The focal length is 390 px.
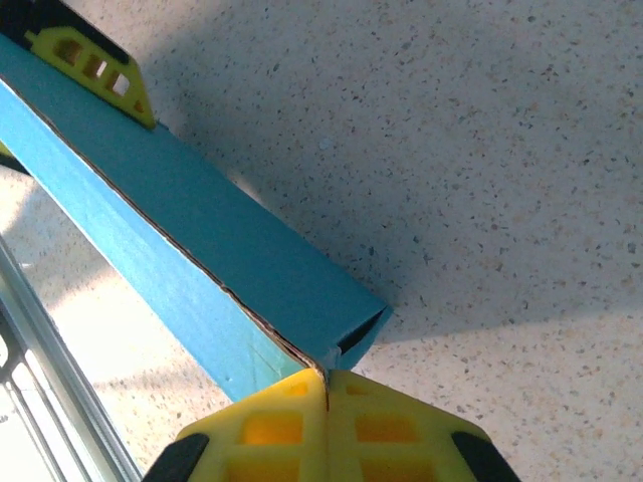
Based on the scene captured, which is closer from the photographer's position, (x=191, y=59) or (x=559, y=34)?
(x=559, y=34)

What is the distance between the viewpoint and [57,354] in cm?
35.0

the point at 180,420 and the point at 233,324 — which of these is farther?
the point at 180,420

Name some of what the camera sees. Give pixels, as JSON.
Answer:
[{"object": "dark hollow", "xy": [361, 333]}]

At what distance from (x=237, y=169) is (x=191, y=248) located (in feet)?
0.535

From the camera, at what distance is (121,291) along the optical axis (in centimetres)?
31.7

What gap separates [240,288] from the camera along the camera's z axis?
0.365 feet

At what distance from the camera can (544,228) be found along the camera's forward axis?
0.192 m

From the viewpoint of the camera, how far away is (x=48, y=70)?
17.3 cm

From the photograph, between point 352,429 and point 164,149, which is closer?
point 352,429

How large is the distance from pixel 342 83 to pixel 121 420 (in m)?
0.308

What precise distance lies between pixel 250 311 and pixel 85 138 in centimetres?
9.6

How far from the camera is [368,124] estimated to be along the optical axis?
9.08 inches

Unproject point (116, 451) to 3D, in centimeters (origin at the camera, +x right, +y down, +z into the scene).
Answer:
(-16.9, 16.8, 31.7)

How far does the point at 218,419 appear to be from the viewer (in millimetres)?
69

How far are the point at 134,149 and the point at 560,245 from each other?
20.1 cm

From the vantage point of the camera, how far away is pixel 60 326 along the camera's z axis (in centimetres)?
34.8

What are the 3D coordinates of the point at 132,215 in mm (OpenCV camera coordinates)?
(-59, -9, 122)
